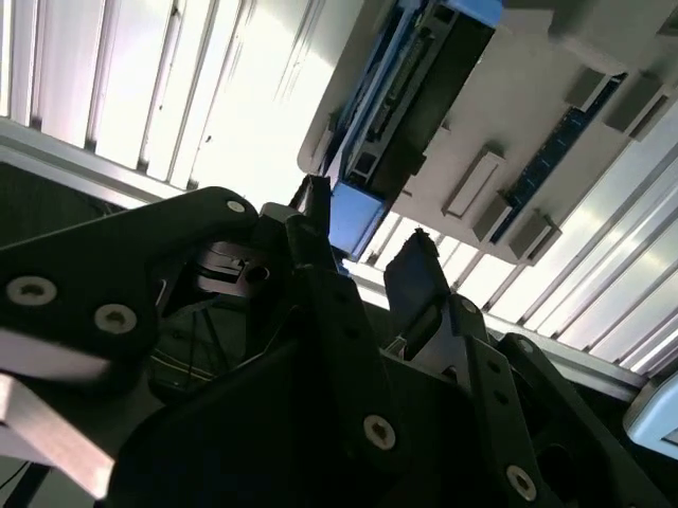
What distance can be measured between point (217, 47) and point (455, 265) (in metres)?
0.251

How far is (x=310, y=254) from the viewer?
0.105 metres

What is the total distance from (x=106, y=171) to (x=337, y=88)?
0.630 feet

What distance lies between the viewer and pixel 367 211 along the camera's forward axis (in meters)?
0.163

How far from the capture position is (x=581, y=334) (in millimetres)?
403

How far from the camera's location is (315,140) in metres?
0.306

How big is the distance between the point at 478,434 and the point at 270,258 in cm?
6.3

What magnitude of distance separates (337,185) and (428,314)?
0.206ft

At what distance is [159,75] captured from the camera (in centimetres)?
29.0

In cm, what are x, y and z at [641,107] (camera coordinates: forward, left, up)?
(26.5, -19.4, 9.3)

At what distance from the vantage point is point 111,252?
0.245 ft

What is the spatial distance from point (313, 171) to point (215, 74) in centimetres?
9.5

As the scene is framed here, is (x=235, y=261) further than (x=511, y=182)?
No

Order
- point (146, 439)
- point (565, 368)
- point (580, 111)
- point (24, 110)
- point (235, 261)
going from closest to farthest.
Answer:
1. point (146, 439)
2. point (235, 261)
3. point (580, 111)
4. point (24, 110)
5. point (565, 368)

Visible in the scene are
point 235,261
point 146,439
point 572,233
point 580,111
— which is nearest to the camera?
point 146,439

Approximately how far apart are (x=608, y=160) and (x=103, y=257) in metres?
0.345

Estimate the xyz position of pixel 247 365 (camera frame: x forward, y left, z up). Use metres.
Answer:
(0.075, 0.016, -0.020)

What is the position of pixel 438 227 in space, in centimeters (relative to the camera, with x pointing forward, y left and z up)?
(33.7, -8.1, 2.0)

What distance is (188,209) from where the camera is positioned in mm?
97

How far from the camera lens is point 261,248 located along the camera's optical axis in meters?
0.108

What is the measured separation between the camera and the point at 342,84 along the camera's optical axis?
28.6 cm

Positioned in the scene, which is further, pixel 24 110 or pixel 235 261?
pixel 24 110
